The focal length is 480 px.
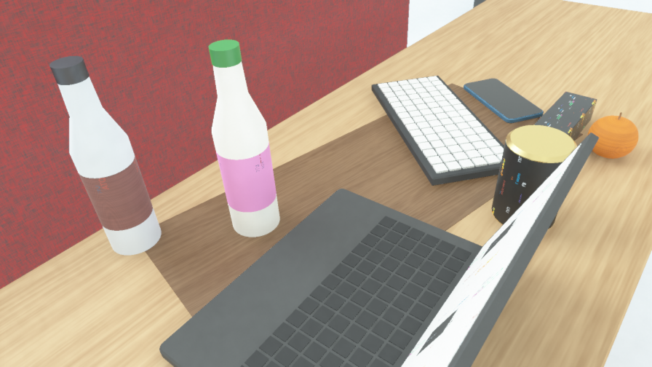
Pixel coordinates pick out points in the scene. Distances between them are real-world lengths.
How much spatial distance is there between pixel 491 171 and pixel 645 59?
1.772ft

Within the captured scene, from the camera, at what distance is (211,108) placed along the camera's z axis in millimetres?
1071

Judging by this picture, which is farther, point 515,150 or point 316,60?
point 316,60

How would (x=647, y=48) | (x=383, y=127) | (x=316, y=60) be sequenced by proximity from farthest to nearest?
(x=316, y=60) → (x=647, y=48) → (x=383, y=127)

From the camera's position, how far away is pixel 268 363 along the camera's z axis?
0.433m

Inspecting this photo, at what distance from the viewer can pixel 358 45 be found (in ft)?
4.651

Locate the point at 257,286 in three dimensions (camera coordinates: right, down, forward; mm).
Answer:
(-73, 109, 506)

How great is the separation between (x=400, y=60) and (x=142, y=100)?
527mm

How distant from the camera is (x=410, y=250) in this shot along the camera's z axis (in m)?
0.536

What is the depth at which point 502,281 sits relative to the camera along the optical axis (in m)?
0.278

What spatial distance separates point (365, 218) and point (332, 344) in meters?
0.180

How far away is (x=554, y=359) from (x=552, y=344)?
0.052 feet

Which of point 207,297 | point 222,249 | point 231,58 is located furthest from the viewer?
point 222,249

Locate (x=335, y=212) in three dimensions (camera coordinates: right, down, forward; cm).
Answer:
(1.2, 3.6, 59.6)

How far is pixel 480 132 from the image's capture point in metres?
0.718

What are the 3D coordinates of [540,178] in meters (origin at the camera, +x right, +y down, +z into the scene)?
(0.231, -0.006, 0.513)

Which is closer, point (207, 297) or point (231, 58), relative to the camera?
point (231, 58)

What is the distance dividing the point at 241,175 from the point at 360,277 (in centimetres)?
17.2

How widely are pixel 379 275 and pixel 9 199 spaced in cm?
66.6

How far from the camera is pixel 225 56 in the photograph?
0.461 metres

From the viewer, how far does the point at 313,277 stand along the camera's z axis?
513mm

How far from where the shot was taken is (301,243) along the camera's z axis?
1.819 feet
